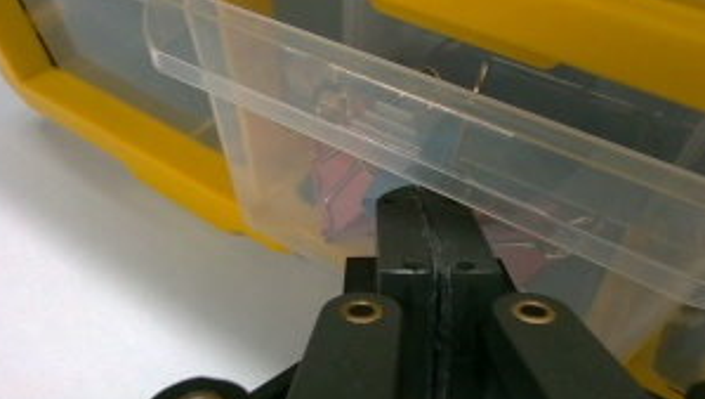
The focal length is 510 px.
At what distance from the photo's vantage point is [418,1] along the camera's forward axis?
9.2 cm

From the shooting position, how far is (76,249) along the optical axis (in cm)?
19.2

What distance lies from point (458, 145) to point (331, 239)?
82 mm

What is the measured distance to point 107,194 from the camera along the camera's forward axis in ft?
0.685

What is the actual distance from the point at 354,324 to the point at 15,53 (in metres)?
0.207

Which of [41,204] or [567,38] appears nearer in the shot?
[567,38]

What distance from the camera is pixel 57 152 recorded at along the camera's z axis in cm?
22.5

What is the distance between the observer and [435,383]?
85mm

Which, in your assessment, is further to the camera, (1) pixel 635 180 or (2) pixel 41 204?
(2) pixel 41 204

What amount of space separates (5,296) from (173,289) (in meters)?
0.057

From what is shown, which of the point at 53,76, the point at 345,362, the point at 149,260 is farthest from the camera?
the point at 53,76

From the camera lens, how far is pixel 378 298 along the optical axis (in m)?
0.077

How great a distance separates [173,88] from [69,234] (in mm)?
71

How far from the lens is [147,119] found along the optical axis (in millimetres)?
199

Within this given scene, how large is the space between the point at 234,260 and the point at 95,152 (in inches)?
3.47

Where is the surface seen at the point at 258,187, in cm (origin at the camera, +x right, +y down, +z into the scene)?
(-2.8, -0.4, 15.5)

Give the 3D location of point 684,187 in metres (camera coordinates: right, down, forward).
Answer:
(0.043, -0.002, 0.064)

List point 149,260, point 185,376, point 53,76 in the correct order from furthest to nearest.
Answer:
point 53,76 > point 149,260 > point 185,376

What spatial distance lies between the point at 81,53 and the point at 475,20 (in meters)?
0.170

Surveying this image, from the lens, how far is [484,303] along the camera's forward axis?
81 mm

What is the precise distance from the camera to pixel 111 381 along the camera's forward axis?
160 millimetres

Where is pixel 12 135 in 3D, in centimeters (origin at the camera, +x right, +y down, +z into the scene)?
(-15.0, -2.8, 23.2)
